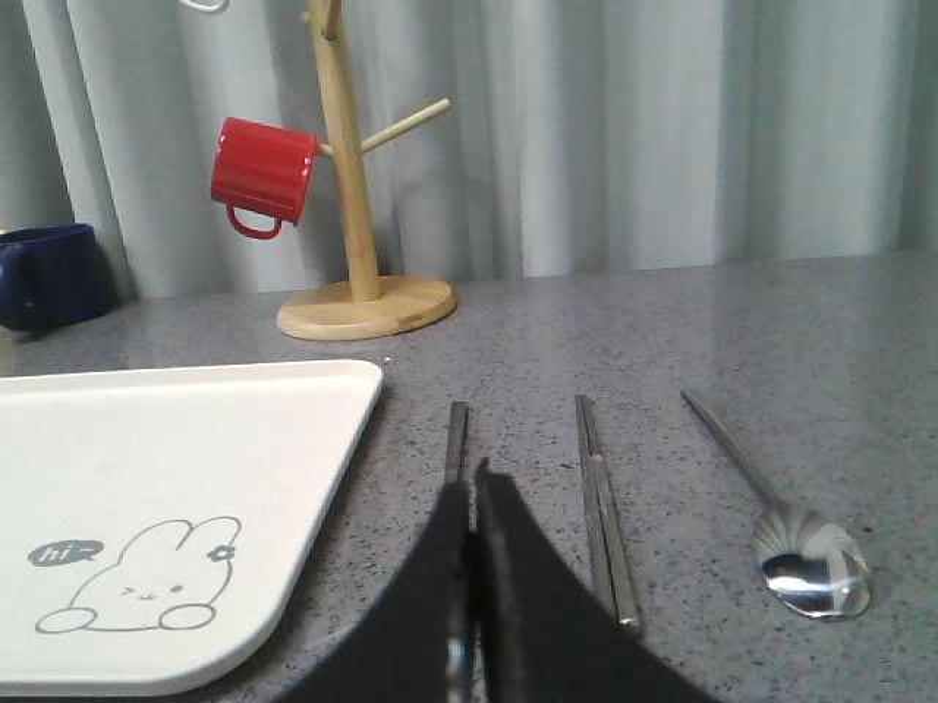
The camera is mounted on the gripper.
> To grab the slim silver utensil seen at (604, 533), do I steer left or right?
A: right
B: left
A
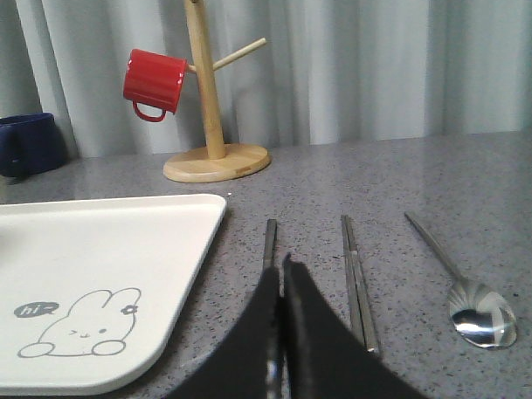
> To grab the tray seen at (98, 272), do I steer left or right?
A: left
B: right
A
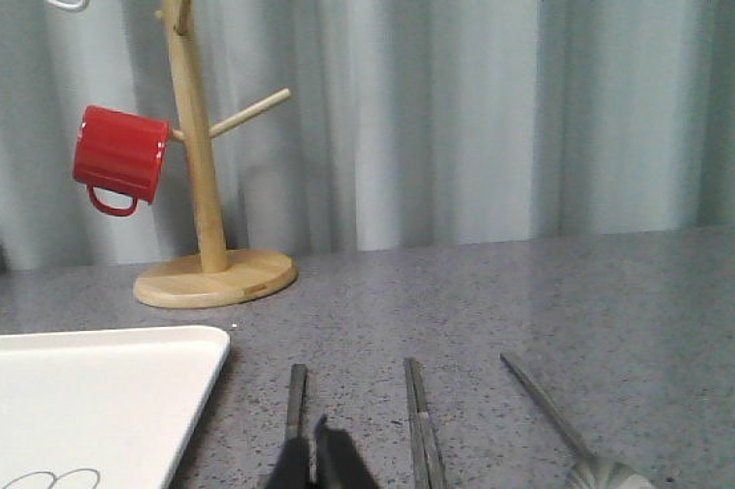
> To grab the tray seen at (33, 445), do I steer left or right?
A: right
B: left
B
